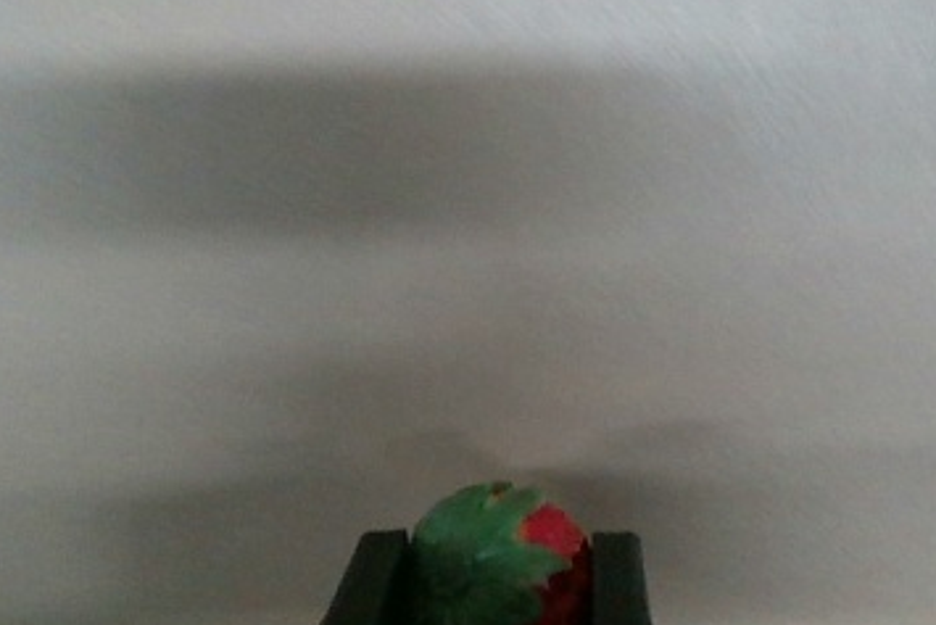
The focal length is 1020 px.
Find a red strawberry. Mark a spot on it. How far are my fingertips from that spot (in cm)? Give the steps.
Where the fingertips would meet: at (501, 592), depth ≈ 16.4 cm
Red strawberry: at (499, 552), depth ≈ 14.5 cm
Forward = object depth - fingertip depth = 14.5 - 16.4 = -1.9 cm
Right of the fingertips ≈ 0.1 cm
Down from the fingertips ≈ -1.3 cm
Straight-line distance = √(forward² + right² + down²) = √((-1.9)² + 0.1² + (-1.3)²) = 2.3 cm
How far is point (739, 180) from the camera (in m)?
0.17
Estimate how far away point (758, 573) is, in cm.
18.3
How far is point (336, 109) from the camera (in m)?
0.17
